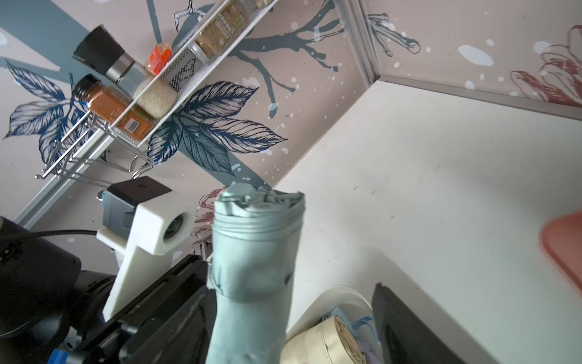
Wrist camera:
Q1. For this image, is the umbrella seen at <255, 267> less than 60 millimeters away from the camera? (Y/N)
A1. N

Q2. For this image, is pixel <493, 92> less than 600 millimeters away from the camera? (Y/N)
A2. Y

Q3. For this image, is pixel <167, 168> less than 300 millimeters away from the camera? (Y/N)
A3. N

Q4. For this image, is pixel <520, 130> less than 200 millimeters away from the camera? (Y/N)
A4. N

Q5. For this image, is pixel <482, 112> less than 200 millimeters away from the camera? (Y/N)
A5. N

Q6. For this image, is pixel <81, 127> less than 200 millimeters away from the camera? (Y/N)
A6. N

